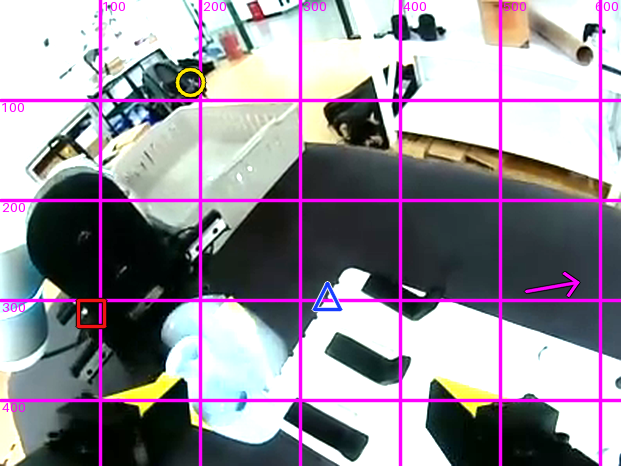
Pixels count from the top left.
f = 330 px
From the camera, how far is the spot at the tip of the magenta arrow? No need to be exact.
0.2 m
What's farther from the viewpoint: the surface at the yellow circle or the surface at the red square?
the surface at the yellow circle
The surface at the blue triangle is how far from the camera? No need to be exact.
0.3 m
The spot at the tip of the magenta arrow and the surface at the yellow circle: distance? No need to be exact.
2.8 m
